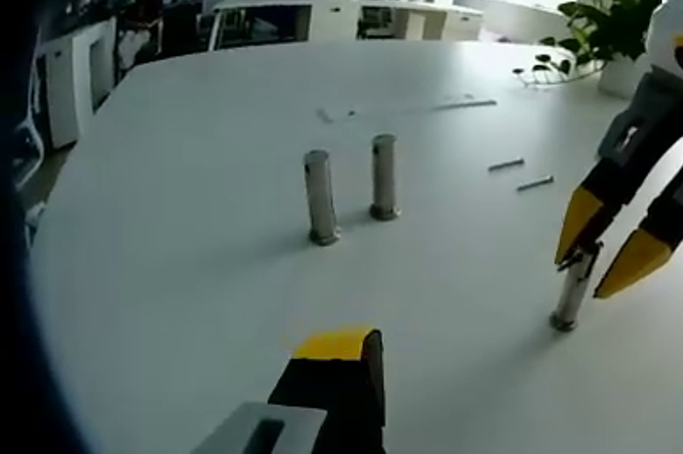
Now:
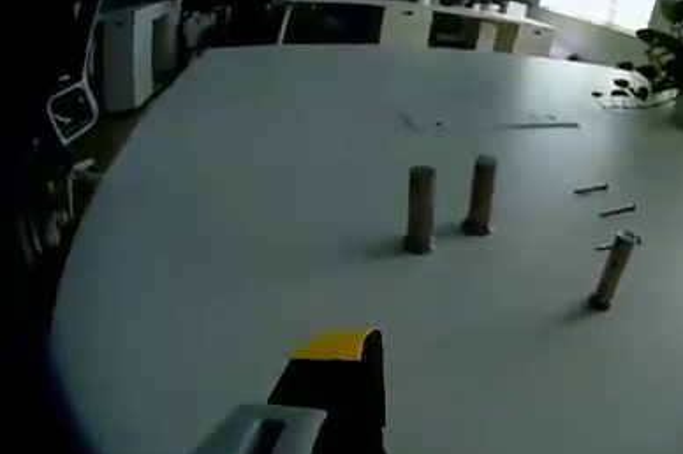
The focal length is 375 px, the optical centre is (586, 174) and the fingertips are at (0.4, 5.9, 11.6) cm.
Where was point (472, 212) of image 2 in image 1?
[377, 196]
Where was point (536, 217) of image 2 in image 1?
[449, 197]
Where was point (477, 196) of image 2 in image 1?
[380, 178]
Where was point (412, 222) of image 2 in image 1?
[313, 212]
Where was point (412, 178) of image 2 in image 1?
[307, 166]
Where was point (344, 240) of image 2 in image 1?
[254, 238]
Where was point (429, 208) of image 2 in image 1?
[328, 196]
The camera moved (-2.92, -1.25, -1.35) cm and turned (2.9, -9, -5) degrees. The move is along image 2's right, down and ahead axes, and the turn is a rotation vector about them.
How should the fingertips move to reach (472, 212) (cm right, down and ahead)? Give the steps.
Same point in image 1: (377, 196)
Lens distortion: too large to triangulate
Depth by eye ≈ 29.9 cm
Right of the camera ≈ -9.4 cm
Down from the camera ≈ 3.1 cm
Offset = (right, down, depth) - fingertips = (-9.4, 3.1, 29.9) - (0.4, 5.9, 11.6) = (-9.8, -2.8, 18.3) cm
Between the fingers? no
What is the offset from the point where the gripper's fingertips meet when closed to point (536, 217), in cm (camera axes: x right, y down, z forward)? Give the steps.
Same point in image 1: (449, 197)
Lens distortion: too large to triangulate
Depth by eye ≈ 35.6 cm
Right of the camera = (x - centre x) · depth / focal length = (536 - 586) · 35.6 / 375 = -4.7 cm
Down from the camera = (y - centre y) · depth / focal length = (217 - 174) · 35.6 / 375 = 4.1 cm
Offset = (right, down, depth) - fingertips = (-4.7, 4.1, 35.6) - (0.4, 5.9, 11.6) = (-5.1, -1.8, 24.0) cm
Between the fingers? no
